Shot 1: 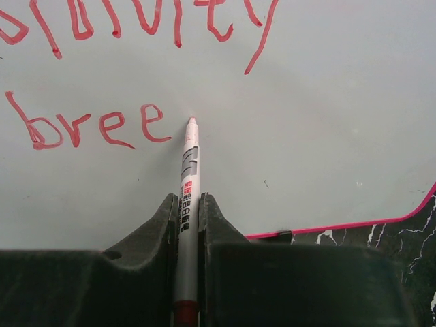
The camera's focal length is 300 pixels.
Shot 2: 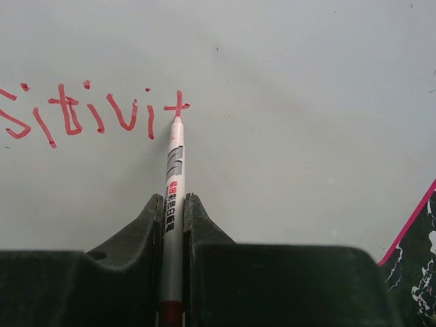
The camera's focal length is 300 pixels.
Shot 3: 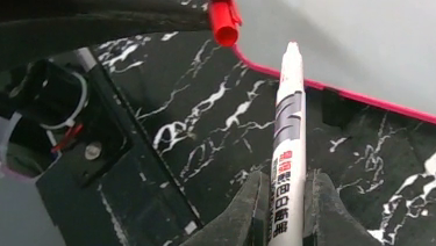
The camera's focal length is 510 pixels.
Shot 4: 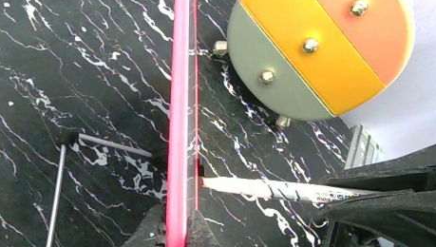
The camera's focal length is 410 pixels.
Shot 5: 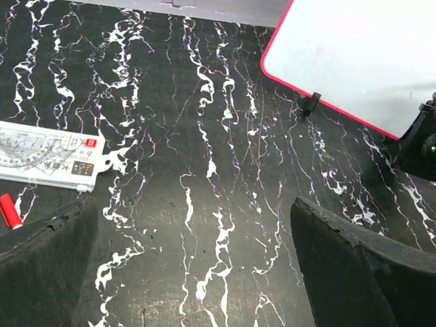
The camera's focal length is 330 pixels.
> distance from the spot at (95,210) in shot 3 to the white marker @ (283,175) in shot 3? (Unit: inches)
I'd say 15.9 inches.
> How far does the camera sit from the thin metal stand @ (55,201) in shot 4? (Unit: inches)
14.0 inches, roughly.
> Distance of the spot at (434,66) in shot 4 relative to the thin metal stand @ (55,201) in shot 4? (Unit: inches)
About 28.8 inches.
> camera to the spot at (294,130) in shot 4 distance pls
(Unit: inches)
It's roughly 28.6 inches from the lens.
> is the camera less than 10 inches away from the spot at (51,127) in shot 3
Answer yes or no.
No.
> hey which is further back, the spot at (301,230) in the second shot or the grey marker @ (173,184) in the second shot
That would be the spot at (301,230) in the second shot.
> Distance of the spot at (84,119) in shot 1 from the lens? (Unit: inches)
7.2 inches or so.
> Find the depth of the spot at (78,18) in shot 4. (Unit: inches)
19.7 inches.
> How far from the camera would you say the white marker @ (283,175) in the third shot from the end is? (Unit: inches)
Close to 5.4 inches.
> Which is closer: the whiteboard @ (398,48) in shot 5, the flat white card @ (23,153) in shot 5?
That's the flat white card.
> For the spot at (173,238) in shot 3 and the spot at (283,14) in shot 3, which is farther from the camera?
It's the spot at (173,238) in shot 3.
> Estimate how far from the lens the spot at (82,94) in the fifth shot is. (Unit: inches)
Approximately 18.4 inches.
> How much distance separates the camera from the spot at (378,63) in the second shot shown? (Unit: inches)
About 7.9 inches.
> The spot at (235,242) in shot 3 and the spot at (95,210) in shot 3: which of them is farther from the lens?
The spot at (95,210) in shot 3 sits farther back.
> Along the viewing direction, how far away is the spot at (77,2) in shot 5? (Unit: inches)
22.9 inches.
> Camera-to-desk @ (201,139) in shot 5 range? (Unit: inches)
18.7 inches from the camera.
